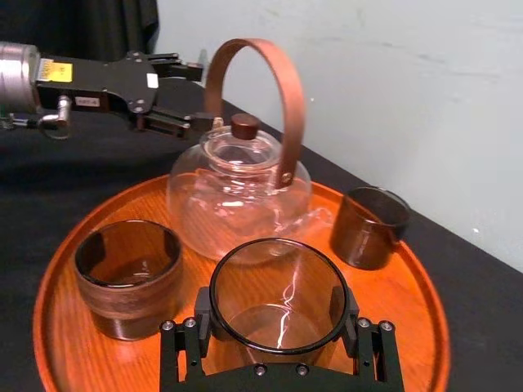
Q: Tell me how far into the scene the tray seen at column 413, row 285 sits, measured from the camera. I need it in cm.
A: 31.0 centimetres
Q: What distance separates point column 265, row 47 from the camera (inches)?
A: 9.4 inches
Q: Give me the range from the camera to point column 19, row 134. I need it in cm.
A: 47.3 centimetres
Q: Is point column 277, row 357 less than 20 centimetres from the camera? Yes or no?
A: yes
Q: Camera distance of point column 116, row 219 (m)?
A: 0.336 metres
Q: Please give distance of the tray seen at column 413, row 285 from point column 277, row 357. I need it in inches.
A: 8.5 inches
